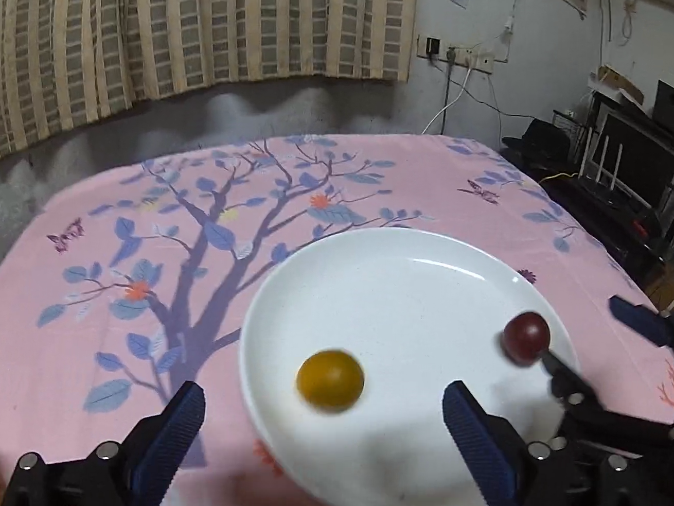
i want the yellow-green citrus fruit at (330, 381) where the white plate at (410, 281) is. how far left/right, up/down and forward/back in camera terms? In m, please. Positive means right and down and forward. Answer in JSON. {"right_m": 0.073, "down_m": -0.063, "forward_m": 0.098}
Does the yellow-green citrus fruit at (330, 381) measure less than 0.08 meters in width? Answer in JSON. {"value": true}
